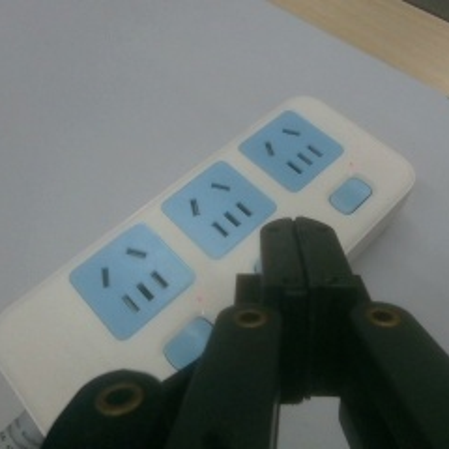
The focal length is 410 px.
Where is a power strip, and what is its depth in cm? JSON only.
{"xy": [118, 313], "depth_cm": 13.9}
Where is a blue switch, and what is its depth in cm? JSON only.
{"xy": [347, 199], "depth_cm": 16.4}
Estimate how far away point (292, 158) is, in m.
0.173
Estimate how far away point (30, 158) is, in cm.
20.6
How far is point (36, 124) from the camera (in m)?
0.217
